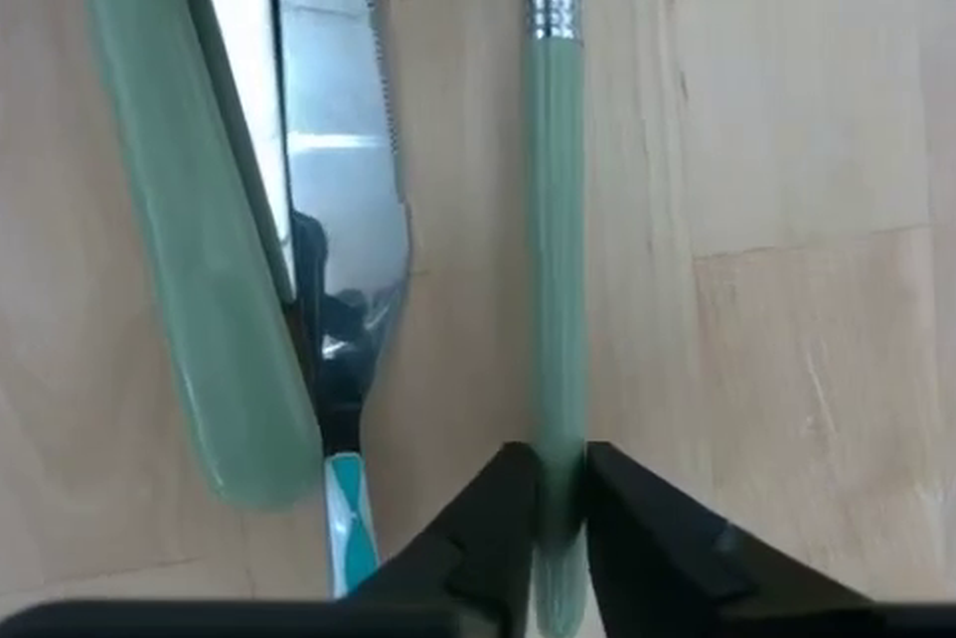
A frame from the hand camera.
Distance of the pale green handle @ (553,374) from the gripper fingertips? 0.7 in.
